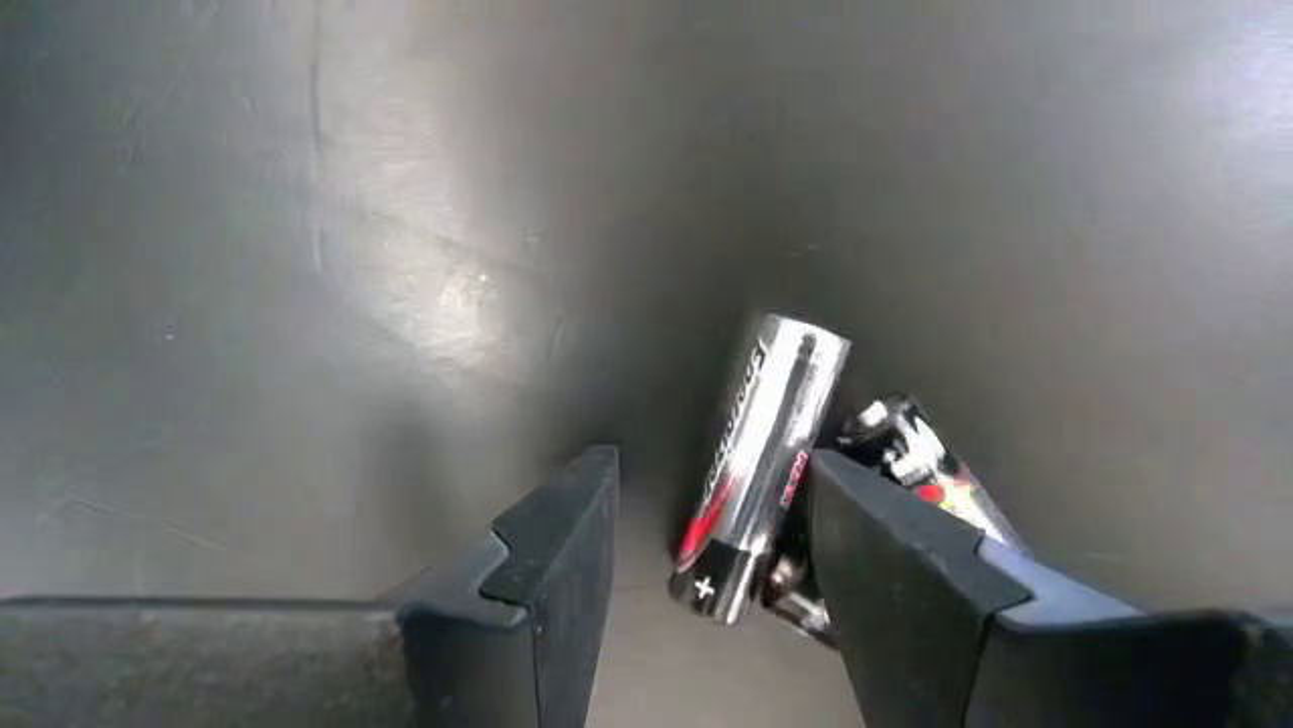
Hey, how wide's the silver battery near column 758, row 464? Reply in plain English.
About 14 mm.
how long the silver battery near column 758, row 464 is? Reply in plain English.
I'd guess 50 mm.
